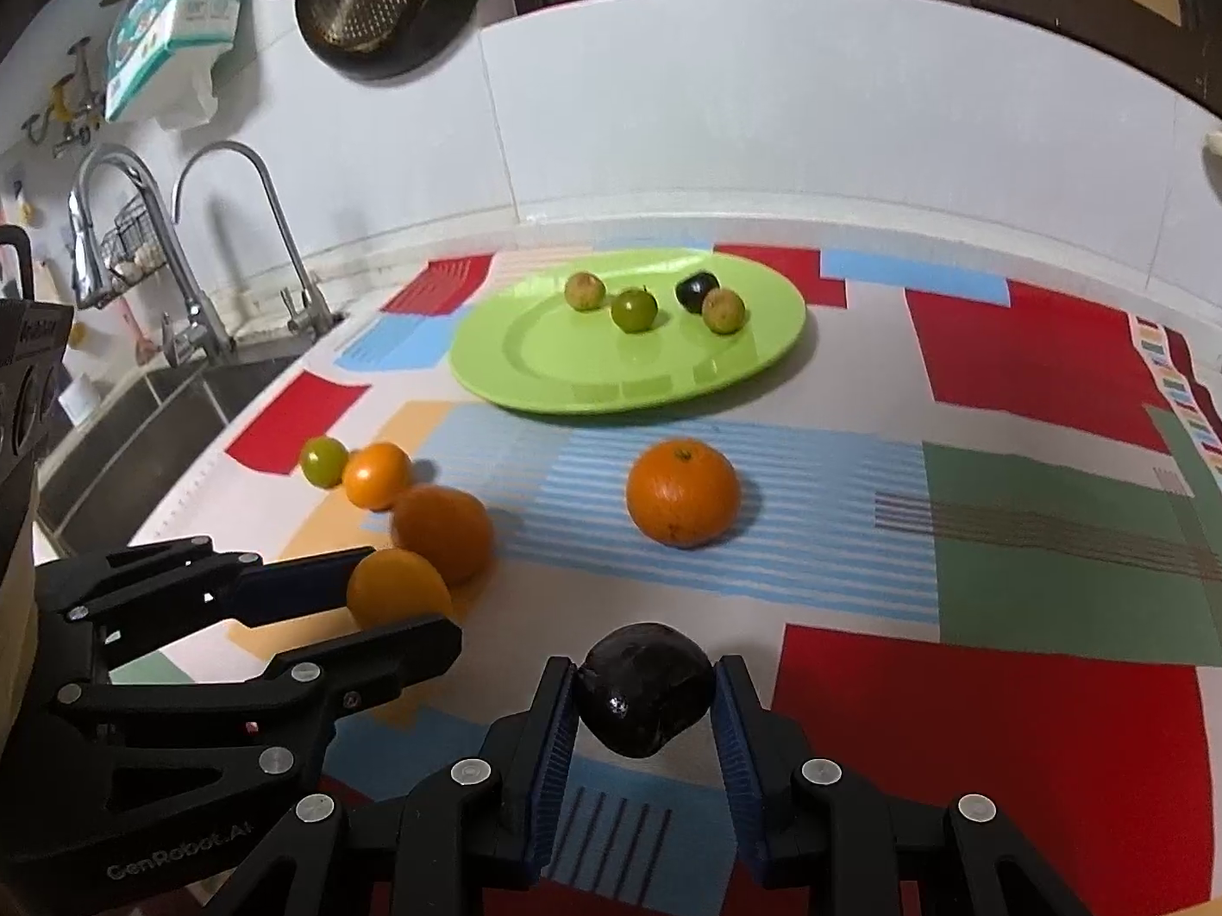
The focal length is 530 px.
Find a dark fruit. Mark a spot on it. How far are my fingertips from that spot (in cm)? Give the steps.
Where the fingertips would meet: pixel (648, 675), depth: about 12.9 cm
Dark fruit: pixel (643, 684), depth: about 10.9 cm
Ahead = object depth - fingertip depth = 10.9 - 12.9 = -2.0 cm
Right of the fingertips: about -0.1 cm
Down from the fingertips: about -0.4 cm
Straight-line distance = sqrt(ahead^2 + right^2 + down^2) = sqrt((-2.0)^2 + (-0.1)^2 + (-0.4)^2) = 2.0 cm
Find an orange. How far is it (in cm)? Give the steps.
Position in the image: (681, 486)
Edges: (626, 493), (740, 493)
Apparent span = 740 - 626 = 114 px
Actual span: about 4.1 cm
Depth = focal length * actual span / apparent span = 530 * 4.1 / 114 = 19.1 cm
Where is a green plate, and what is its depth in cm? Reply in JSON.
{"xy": [523, 349], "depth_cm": 31.8}
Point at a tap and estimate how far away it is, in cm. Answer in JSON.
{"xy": [317, 318], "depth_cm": 45.9}
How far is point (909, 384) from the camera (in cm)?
26.1
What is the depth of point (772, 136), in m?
0.322
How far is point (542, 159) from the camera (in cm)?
38.2
